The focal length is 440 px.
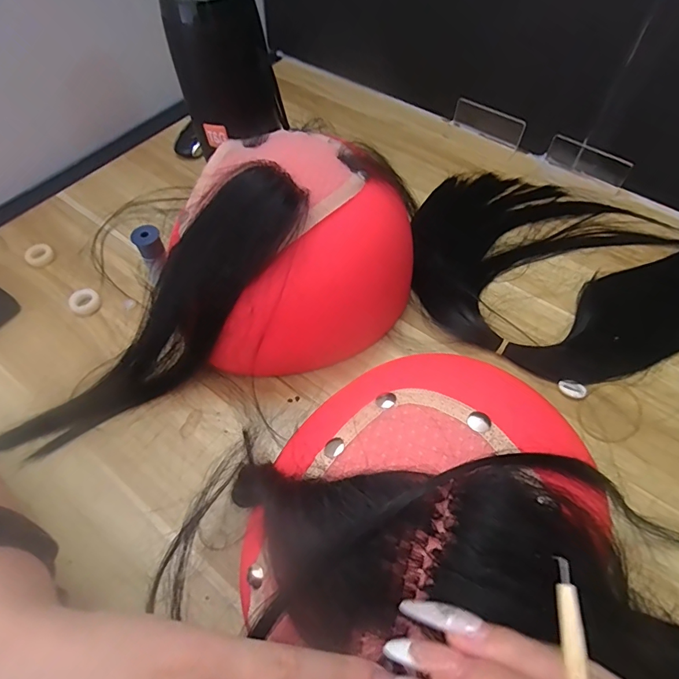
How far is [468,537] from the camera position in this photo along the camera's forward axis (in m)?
0.163

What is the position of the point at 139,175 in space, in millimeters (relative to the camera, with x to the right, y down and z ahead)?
(-223, -183, 493)

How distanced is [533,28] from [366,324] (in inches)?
24.87

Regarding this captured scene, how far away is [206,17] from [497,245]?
293 mm

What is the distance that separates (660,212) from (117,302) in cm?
51.3

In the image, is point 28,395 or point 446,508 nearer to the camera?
point 446,508

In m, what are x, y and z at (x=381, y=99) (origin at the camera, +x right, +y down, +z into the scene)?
(0.051, -0.292, 0.537)

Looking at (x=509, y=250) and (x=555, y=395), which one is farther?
(x=509, y=250)

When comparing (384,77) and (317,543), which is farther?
(384,77)

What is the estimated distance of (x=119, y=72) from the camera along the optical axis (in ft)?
1.448

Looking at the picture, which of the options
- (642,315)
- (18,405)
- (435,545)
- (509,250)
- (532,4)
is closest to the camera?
(435,545)

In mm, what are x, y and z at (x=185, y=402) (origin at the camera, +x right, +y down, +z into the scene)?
(-113, 46, 323)

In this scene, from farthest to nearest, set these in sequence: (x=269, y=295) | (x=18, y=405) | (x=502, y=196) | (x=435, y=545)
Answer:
(x=502, y=196), (x=18, y=405), (x=269, y=295), (x=435, y=545)

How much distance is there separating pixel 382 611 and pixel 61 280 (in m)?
0.383

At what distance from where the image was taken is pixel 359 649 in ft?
0.527

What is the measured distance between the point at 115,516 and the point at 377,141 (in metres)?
0.425

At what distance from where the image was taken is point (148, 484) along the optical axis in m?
0.293

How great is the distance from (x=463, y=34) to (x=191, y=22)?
1.758 ft

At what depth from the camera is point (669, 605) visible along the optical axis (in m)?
0.252

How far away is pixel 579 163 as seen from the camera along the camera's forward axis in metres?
0.457

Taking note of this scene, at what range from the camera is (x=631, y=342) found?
34.9cm

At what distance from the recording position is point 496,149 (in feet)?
1.598

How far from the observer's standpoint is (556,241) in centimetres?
41.5
